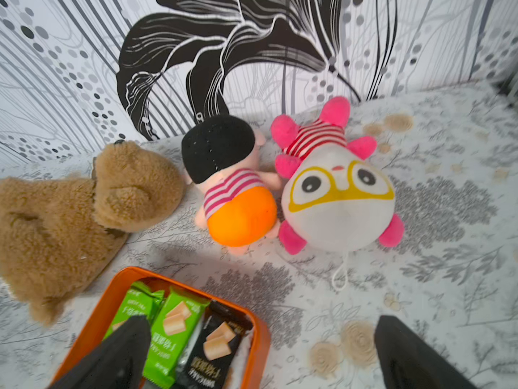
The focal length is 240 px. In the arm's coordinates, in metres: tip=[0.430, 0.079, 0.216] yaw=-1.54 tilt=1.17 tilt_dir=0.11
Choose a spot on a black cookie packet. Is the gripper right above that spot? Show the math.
Black cookie packet: at (202, 376)
Going straight down, the gripper lands at: (299, 378)
Gap right in the picture ≈ -0.093 m
Gap up in the picture ≈ 0.000 m
Picture right, in the arm's axes = (cos(yaw), sin(yaw)) = (cos(-1.54), sin(-1.54)) = (0.031, -1.000)
Picture up, in the arm's axes = (-sin(yaw), cos(yaw)) = (1.000, 0.031)
Move = gap right · picture right + gap up · picture up = -0.093 · (0.031, -1.000) + 0.000 · (1.000, 0.031) = (-0.003, 0.093) m
New position = tip + move = (0.430, 0.079) + (-0.003, 0.093) = (0.427, 0.172) m
Distance to move = √((-0.003)² + 0.093²) = 0.093 m
Lined up (within 0.02 m)? 0.093 ≥ 0.02, so no
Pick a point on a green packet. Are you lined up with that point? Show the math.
Green packet: at (182, 310)
Going straight down, the gripper lands at: (299, 378)
Gap right in the picture ≈ -0.119 m
Gap up in the picture ≈ 0.054 m
Picture right, in the arm's axes = (cos(yaw), sin(yaw)) = (cos(-1.54), sin(-1.54)) = (0.031, -1.000)
Picture up, in the arm's axes = (-sin(yaw), cos(yaw)) = (1.000, 0.031)
Move = gap right · picture right + gap up · picture up = -0.119 · (0.031, -1.000) + 0.054 · (1.000, 0.031) = (0.050, 0.121) m
New position = tip + move = (0.430, 0.079) + (0.050, 0.121) = (0.480, 0.200) m
Distance to move = √(0.050² + 0.121²) = 0.131 m
Lined up (within 0.02 m)? 0.131 ≥ 0.02, so no
